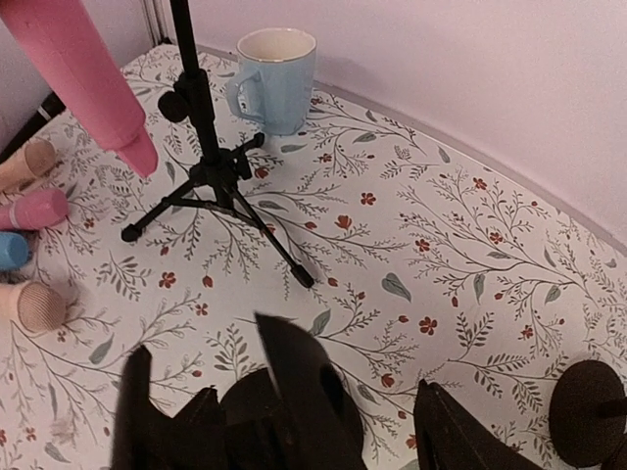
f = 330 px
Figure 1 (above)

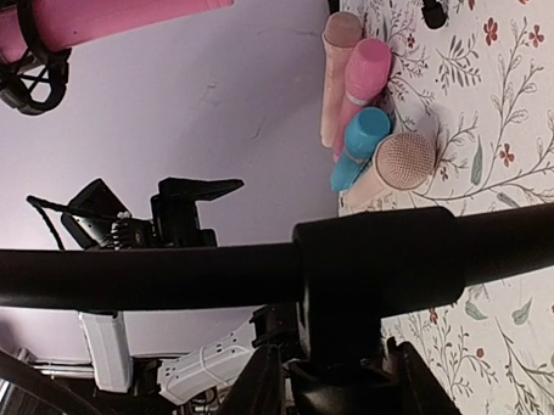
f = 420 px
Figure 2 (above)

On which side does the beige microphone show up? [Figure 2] right
